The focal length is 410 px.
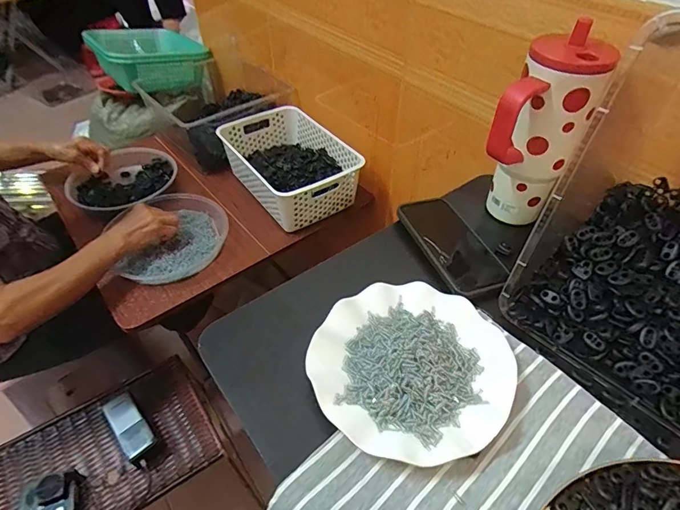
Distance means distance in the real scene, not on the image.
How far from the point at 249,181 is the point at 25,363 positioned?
58.6 cm

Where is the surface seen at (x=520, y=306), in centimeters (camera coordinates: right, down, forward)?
(19.1, 5.5, 43.7)

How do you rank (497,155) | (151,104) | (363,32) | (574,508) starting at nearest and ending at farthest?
(574,508)
(497,155)
(363,32)
(151,104)

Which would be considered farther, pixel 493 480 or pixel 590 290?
pixel 590 290

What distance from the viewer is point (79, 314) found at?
84.8 centimetres

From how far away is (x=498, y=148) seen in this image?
1.497 feet

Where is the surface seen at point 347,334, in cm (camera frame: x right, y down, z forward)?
(0.7, 8.1, 42.0)

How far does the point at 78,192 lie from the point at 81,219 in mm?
63

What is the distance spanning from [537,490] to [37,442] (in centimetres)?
87.2

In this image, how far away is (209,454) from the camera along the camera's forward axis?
75.6 centimetres

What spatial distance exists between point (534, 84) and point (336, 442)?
391 mm

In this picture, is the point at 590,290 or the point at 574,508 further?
the point at 590,290

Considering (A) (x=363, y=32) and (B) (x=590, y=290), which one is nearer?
(B) (x=590, y=290)

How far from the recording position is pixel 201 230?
85.1cm

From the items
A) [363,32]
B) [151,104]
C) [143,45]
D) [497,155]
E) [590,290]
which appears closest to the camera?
[590,290]

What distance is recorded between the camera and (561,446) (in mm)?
357

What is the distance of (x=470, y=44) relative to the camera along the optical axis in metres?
0.582

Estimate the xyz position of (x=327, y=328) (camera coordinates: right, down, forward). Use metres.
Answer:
(-0.012, 0.075, 0.418)

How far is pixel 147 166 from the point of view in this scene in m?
1.011

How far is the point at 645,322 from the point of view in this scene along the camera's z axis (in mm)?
389

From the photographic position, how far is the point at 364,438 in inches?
13.73

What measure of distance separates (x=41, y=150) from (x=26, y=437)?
58.2 cm

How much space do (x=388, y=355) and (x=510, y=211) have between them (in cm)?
28.1
